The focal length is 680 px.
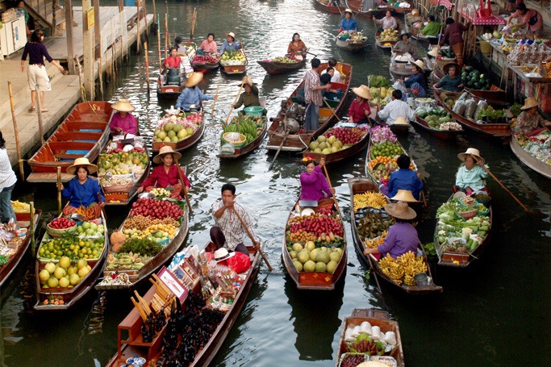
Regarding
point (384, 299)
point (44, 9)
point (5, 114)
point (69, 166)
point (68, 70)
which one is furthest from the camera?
point (44, 9)

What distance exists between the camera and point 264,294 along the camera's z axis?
31.9 ft

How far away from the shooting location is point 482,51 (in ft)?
69.9

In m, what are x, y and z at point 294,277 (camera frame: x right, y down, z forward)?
(0.26, 1.30, 9.38)

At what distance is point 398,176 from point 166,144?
5222mm

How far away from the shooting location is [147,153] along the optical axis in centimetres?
1354

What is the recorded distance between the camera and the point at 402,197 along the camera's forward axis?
34.3 feet

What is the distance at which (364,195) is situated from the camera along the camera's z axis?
1191 centimetres

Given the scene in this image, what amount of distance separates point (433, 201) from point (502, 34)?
25.0 ft

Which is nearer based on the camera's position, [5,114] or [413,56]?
[5,114]

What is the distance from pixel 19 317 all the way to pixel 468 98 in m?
12.1

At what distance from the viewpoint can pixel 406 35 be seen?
857 inches

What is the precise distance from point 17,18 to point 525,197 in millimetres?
14039

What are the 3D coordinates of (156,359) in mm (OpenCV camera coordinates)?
(-1335, 1967, 7602)

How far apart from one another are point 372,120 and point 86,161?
733 centimetres

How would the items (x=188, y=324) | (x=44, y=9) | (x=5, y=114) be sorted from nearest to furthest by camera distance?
1. (x=188, y=324)
2. (x=5, y=114)
3. (x=44, y=9)

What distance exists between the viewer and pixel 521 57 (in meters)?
15.0

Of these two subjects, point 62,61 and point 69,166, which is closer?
point 69,166

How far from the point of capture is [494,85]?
18219 mm

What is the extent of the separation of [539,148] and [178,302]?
30.3 feet

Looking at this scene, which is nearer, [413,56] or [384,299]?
[384,299]

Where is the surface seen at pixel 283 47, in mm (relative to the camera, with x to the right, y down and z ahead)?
(314, -5271, 26438)

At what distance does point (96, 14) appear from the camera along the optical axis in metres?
19.6
